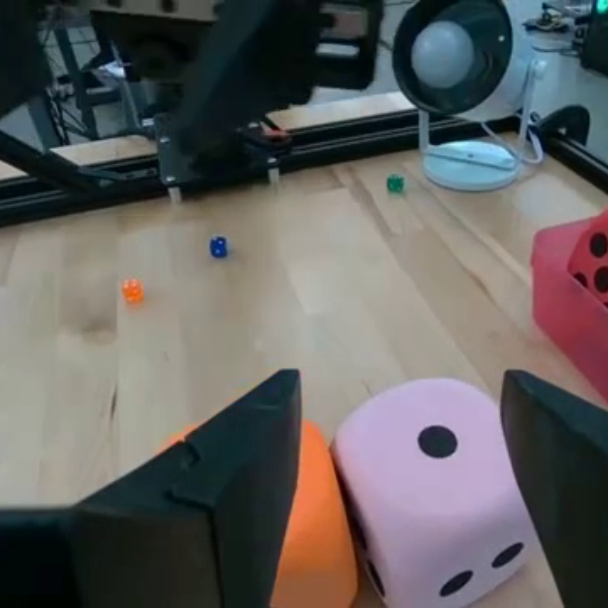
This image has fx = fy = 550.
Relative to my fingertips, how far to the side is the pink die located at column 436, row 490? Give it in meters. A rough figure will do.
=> 0.02 m to the right
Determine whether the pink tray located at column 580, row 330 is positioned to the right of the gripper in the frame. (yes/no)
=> yes
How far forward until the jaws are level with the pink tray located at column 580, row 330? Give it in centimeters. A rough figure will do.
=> about 23 cm
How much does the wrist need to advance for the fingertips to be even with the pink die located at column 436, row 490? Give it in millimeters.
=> about 82 mm
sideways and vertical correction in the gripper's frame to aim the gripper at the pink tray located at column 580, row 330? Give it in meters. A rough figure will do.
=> 0.13 m to the right, then 0.09 m down
